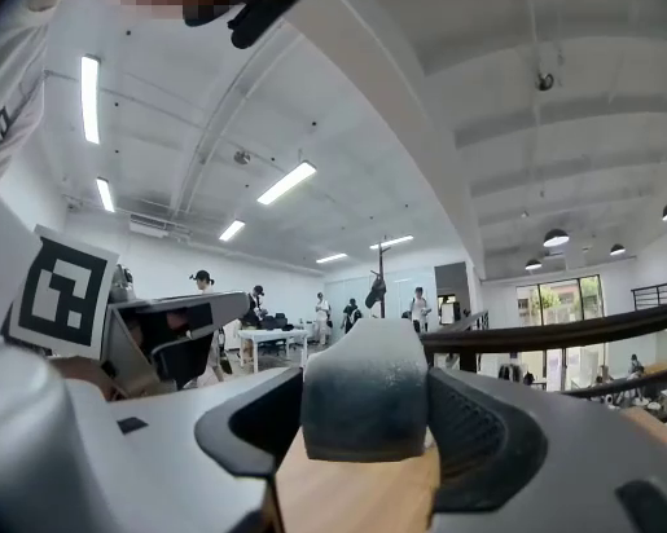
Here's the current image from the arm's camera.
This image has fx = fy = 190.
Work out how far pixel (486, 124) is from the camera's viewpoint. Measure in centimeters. 207.3 cm
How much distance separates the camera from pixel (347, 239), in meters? 6.756 m
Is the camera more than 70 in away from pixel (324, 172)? yes
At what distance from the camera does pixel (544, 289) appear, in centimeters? 459.2 cm
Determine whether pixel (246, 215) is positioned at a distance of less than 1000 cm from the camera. yes
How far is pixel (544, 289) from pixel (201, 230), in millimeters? 11121 mm
